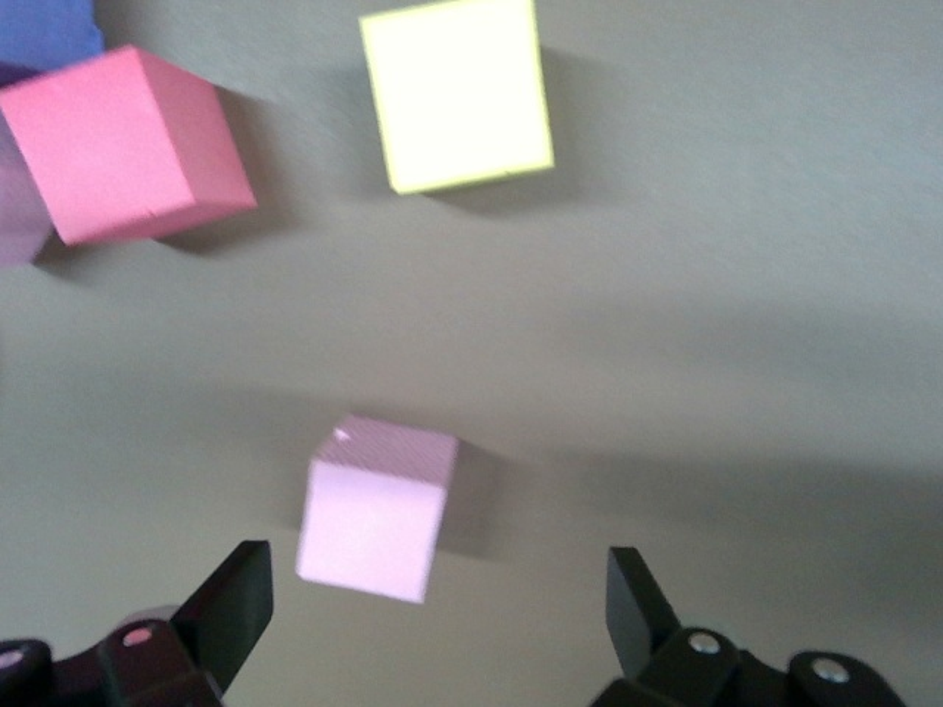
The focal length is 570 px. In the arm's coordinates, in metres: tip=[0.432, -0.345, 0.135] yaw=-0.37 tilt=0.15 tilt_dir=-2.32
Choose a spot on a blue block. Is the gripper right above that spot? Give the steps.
Blue block: pixel (47, 36)
Spot straight below the gripper: (471, 416)
Offset right in the picture ≈ -0.174 m
Offset up in the picture ≈ 0.179 m
Picture right, in the arm's axes = (cos(yaw), sin(yaw)) = (cos(-0.37), sin(-0.37)) = (0.932, -0.362)
Picture up, in the arm's axes = (-sin(yaw), cos(yaw)) = (0.362, 0.932)
Move = offset right × picture right + offset up × picture up = -0.174 × (0.932, -0.362) + 0.179 × (0.362, 0.932) = (-0.097, 0.230) m
New position = tip + move = (0.432, -0.345) + (-0.097, 0.230) = (0.335, -0.115) m
Distance to move = √((-0.097)² + 0.230²) = 0.250 m
Lined up (within 0.02 m)? 0.250 ≥ 0.02, so no
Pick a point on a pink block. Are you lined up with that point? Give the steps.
Pink block: pixel (123, 136)
Spot straight below the gripper: (471, 416)
Offset right in the picture ≈ -0.128 m
Offset up in the picture ≈ 0.135 m
Picture right, in the arm's axes = (cos(yaw), sin(yaw)) = (cos(-0.37), sin(-0.37)) = (0.932, -0.362)
Picture up, in the arm's axes = (-sin(yaw), cos(yaw)) = (0.362, 0.932)
Move = offset right × picture right + offset up × picture up = -0.128 × (0.932, -0.362) + 0.135 × (0.362, 0.932) = (-0.070, 0.172) m
New position = tip + move = (0.432, -0.345) + (-0.070, 0.172) = (0.362, -0.173) m
Distance to move = √((-0.070)² + 0.172²) = 0.186 m
Lined up (within 0.02 m)? 0.186 ≥ 0.02, so no
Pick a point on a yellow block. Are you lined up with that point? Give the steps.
Yellow block: pixel (457, 77)
Spot straight below the gripper: (471, 416)
Offset right in the picture ≈ 0.002 m
Offset up in the picture ≈ 0.150 m
Picture right, in the arm's axes = (cos(yaw), sin(yaw)) = (cos(-0.37), sin(-0.37)) = (0.932, -0.362)
Picture up, in the arm's axes = (-sin(yaw), cos(yaw)) = (0.362, 0.932)
Move = offset right × picture right + offset up × picture up = 0.002 × (0.932, -0.362) + 0.150 × (0.362, 0.932) = (0.056, 0.139) m
New position = tip + move = (0.432, -0.345) + (0.056, 0.139) = (0.488, -0.206) m
Distance to move = √(0.056² + 0.139²) = 0.150 m
Lined up (within 0.02 m)? 0.150 ≥ 0.02, so no
